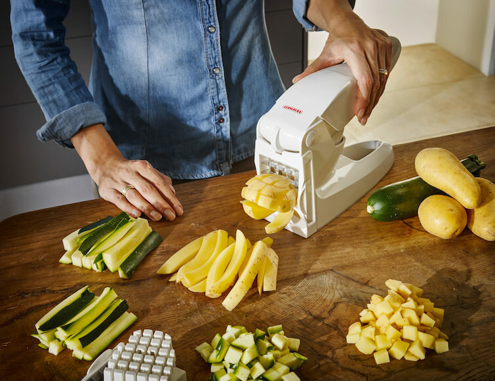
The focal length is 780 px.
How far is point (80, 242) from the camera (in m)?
1.04
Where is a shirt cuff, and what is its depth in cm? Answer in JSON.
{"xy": [71, 123], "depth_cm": 115.1}
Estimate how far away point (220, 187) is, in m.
1.18
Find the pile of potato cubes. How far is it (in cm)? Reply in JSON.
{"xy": [398, 325], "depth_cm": 89.5}
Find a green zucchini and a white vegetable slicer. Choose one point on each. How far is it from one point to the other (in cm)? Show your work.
Green zucchini: pixel (410, 195), depth ≈ 107.8 cm
White vegetable slicer: pixel (319, 147), depth ≈ 103.2 cm
Difference in the image plane ≈ 14.4 cm
Depth difference = 107.8 − 103.2 = 4.6 cm
Total distance = √(difference in the image plane² + depth difference²) = √(14.4² + 4.6²) = 15.1 cm
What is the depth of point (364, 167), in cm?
113.5
